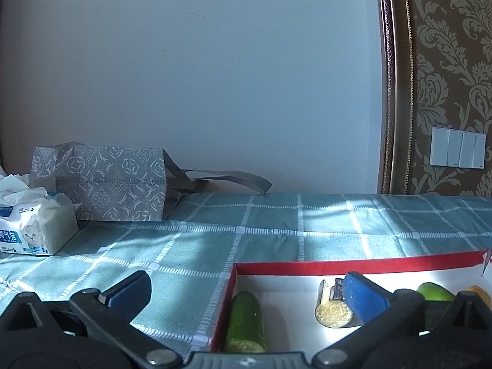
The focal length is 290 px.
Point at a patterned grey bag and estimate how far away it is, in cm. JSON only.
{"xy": [116, 182], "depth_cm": 45.7}
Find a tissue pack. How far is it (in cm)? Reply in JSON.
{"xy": [38, 226], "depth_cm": 33.9}
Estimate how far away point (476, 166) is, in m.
0.562
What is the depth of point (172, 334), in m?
0.241
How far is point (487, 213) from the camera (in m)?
0.439
